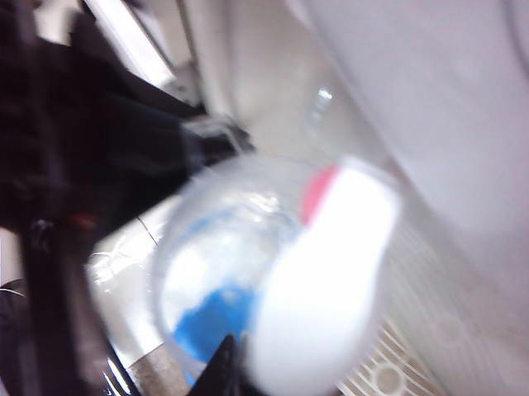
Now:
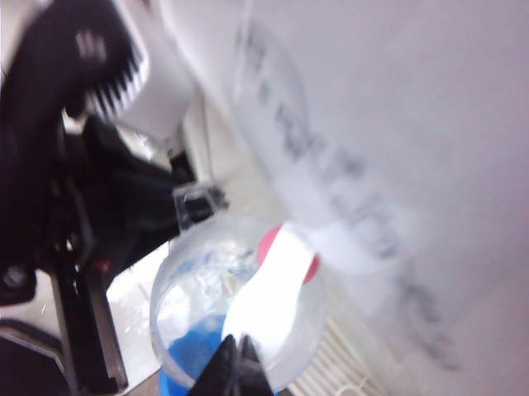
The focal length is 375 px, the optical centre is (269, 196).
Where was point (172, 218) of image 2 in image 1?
[178, 161]
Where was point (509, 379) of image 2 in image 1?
out of view
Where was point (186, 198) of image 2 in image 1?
[198, 135]
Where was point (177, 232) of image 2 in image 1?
[185, 179]
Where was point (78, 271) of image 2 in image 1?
[43, 227]
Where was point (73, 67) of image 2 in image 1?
out of view
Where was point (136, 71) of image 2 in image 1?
out of view
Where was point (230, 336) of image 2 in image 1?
on the gripper
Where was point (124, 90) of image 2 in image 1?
out of view
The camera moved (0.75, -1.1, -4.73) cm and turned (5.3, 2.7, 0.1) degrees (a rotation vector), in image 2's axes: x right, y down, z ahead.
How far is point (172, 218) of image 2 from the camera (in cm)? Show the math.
Same point in image 1: (178, 161)
Lens distortion: small
Without the rotation = (178, 161) rotated by (-5.3, -2.7, -0.1) degrees = (159, 196)
Disparity in y = 196 - 218 = -22 px
Pixels from centre = 196 - 196 = 0 px
Depth = (focal length * move down - pixels from centre * move ahead) / disparity = (375 * (-1.1) - 0 * (-4.73)) / (-22) = (-412.5 - 0) / (-22) = -412.5 / (-22) = 18.8 cm
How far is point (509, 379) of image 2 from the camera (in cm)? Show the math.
Same point in image 1: out of view, so can't triangulate
Depth by eye ≈ 6.5 cm
